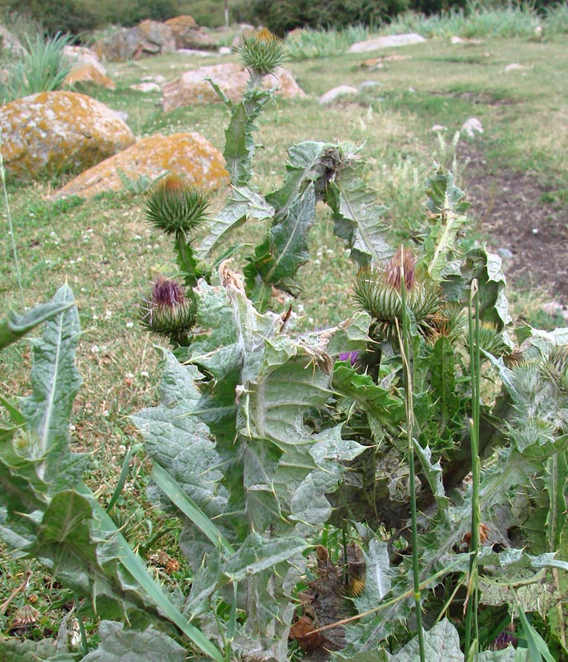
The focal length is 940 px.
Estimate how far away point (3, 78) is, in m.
6.26
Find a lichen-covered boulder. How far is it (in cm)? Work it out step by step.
Position in the image: (154, 165)
Edge pixels: (54, 194), (221, 155)
Apparent size = √((221 - 54)² + (194 - 155)²) = 171 px
Actual size ≈ 83.6 cm
Depth = focal length × actual size / apparent size = 940 × 83.6 / 171 = 459.6 cm
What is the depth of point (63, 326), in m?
1.78
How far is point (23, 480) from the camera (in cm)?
167.9
